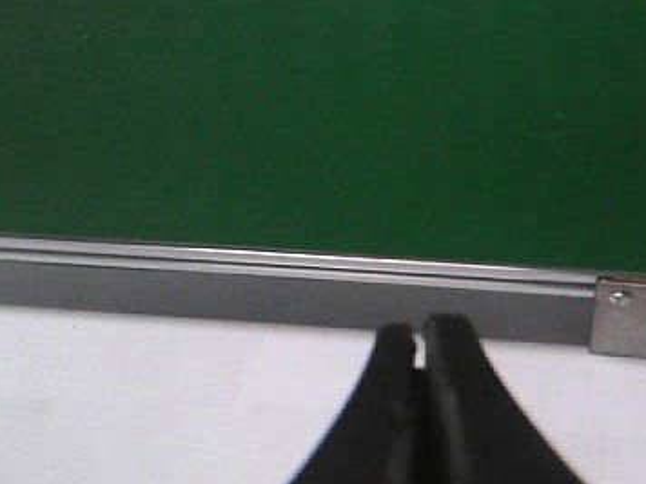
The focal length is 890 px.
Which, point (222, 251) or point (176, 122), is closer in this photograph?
point (222, 251)

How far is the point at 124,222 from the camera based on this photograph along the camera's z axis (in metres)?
0.359

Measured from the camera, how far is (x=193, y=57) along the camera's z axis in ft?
1.285

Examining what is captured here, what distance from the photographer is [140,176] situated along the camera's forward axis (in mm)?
367

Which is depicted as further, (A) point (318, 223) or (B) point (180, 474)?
(B) point (180, 474)

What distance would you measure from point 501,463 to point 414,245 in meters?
0.250

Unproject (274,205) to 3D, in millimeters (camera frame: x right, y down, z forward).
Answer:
(-18, -14, 349)

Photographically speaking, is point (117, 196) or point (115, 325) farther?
point (115, 325)

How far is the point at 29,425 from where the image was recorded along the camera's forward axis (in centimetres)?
40.5

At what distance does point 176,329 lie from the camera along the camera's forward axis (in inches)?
16.21

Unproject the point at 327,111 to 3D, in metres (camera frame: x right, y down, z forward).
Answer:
(0.002, -0.053, 0.364)

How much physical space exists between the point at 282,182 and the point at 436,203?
6.2 centimetres

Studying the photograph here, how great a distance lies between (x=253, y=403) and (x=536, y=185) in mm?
151

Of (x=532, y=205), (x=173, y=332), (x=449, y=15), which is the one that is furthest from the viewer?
(x=173, y=332)

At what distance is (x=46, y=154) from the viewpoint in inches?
15.05

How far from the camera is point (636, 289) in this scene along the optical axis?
30.8 centimetres

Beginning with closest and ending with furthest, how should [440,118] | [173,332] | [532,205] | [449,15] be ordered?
1. [532,205]
2. [440,118]
3. [449,15]
4. [173,332]

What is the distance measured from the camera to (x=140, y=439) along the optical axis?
39.1 cm

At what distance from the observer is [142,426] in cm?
39.4

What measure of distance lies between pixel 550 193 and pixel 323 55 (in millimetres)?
117

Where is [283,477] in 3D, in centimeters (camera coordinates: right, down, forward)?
(-1.5, 9.3, 37.2)

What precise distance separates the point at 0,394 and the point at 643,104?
29.8 cm

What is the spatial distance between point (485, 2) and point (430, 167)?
86 mm
